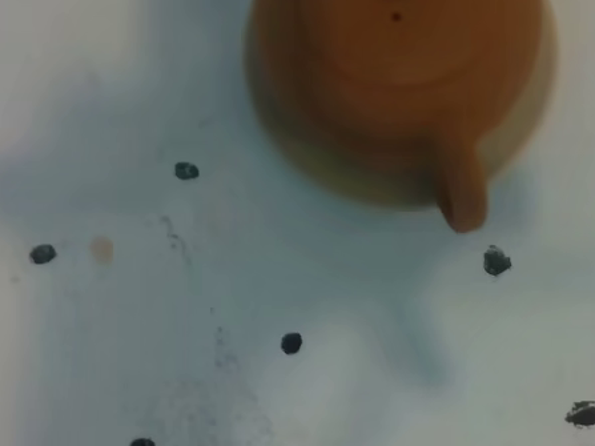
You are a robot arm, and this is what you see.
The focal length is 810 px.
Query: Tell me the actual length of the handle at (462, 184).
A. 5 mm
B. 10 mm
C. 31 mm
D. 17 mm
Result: C
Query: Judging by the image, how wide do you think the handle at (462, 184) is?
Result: 15 mm
